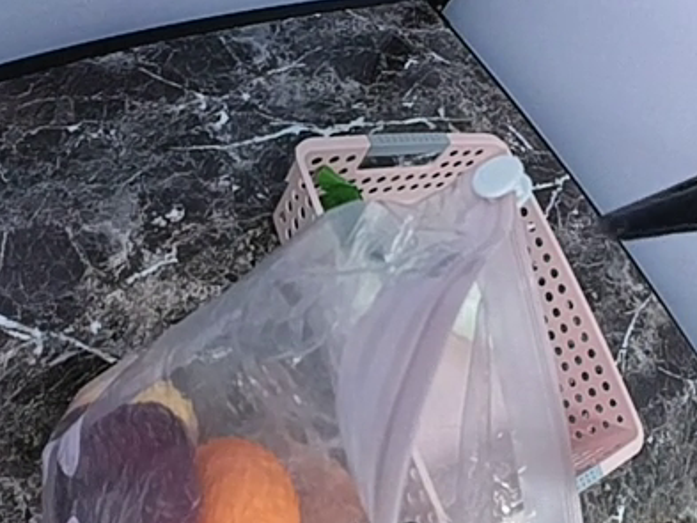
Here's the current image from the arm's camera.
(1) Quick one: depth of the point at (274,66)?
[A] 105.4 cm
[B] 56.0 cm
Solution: B
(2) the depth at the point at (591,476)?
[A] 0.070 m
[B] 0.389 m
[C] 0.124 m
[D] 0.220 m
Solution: B
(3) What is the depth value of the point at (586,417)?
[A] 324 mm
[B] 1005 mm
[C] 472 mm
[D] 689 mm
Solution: C
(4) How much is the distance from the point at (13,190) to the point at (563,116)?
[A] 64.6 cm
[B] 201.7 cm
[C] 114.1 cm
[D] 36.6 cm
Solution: A
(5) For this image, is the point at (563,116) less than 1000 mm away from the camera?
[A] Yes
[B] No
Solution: A
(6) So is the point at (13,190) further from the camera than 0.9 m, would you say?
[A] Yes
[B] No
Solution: B
